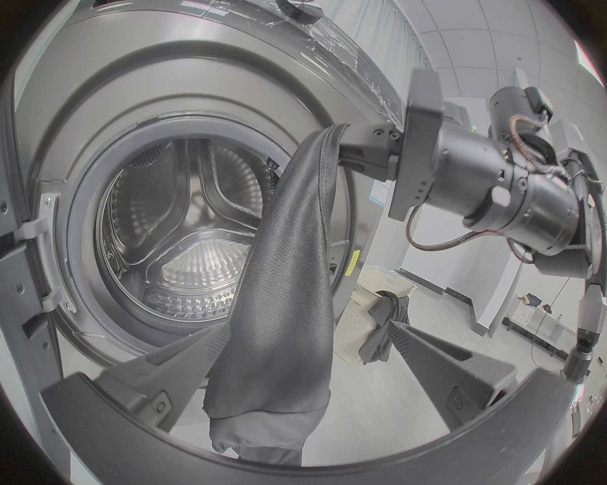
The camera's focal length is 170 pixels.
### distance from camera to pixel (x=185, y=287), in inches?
16.0 inches

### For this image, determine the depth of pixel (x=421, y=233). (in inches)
79.1 inches

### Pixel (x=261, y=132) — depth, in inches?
6.0 inches

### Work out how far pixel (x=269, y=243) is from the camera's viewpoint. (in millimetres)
108 millimetres

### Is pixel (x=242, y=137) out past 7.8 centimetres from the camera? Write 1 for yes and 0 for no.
1

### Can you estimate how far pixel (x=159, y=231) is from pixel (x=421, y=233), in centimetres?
260.2 centimetres

